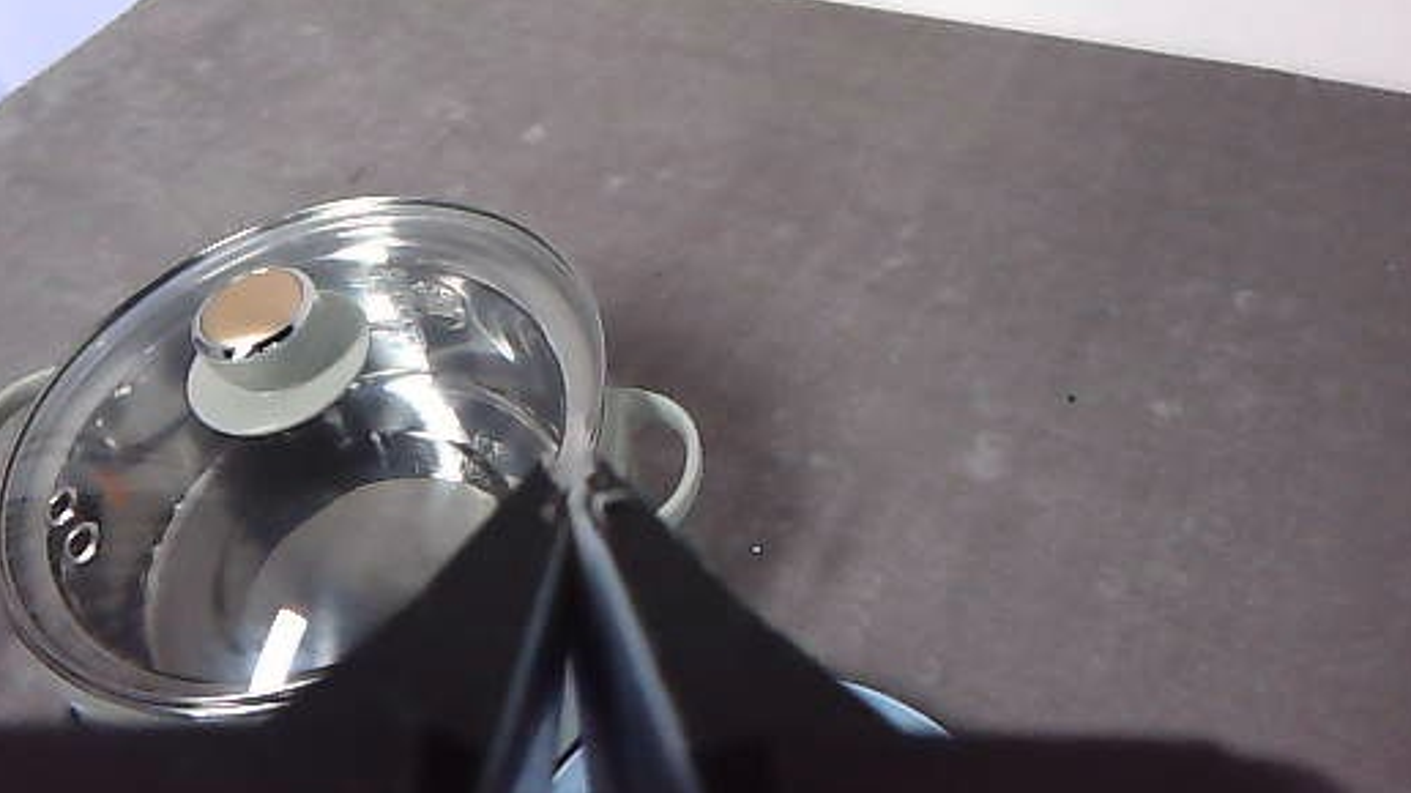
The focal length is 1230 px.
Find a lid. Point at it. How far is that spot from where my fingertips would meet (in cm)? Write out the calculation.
Where the fingertips would meet: at (573, 488), depth ≈ 13.4 cm
Lid: at (329, 356), depth ≈ 43.6 cm
Forward = object depth − fingertip depth = 43.6 − 13.4 = 30.2 cm
Right of the fingertips ≈ -8.7 cm
Down from the fingertips ≈ 1.2 cm
Distance = √(forward² + right² + down²) = √(30.2² + (-8.7)² + 1.2²) = 31.5 cm
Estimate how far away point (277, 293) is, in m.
0.438
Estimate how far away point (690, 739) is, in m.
0.076
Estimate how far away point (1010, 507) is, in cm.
54.8
